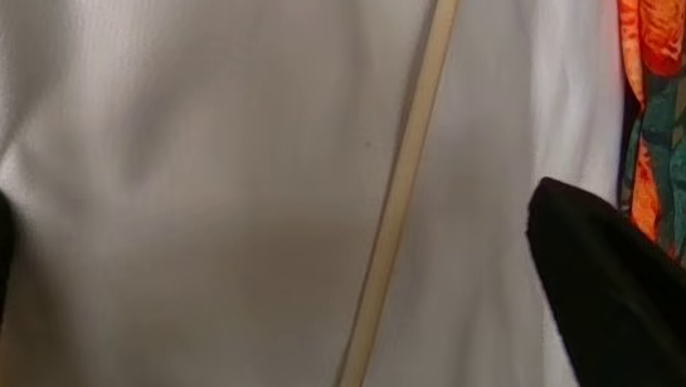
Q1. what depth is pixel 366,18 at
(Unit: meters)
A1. About 0.165 meters

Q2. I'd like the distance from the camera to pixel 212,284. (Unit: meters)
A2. About 0.134 meters

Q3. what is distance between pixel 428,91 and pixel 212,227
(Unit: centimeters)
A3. About 6.5 centimeters

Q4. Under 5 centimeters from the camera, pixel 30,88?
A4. No

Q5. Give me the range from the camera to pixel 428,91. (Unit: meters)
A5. About 0.178 meters

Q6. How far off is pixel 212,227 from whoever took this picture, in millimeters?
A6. About 133 millimeters

